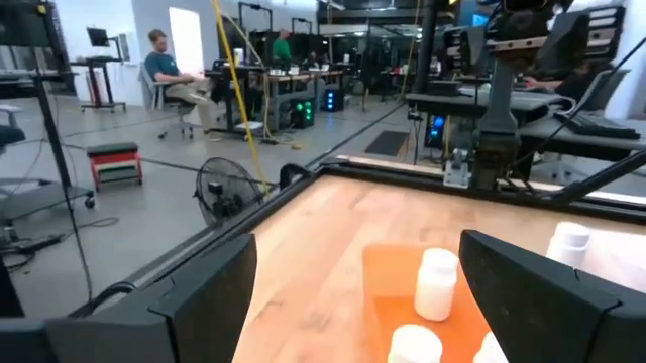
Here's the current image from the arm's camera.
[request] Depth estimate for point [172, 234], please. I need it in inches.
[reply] ~85.1 in
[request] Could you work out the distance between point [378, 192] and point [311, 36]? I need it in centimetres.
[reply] ~489.8 cm
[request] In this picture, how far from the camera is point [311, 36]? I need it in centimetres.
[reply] ~502.1 cm
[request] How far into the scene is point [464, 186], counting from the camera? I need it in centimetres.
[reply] ~70.1 cm
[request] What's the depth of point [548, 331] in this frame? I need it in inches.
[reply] ~2.8 in
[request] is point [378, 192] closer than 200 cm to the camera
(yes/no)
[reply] yes
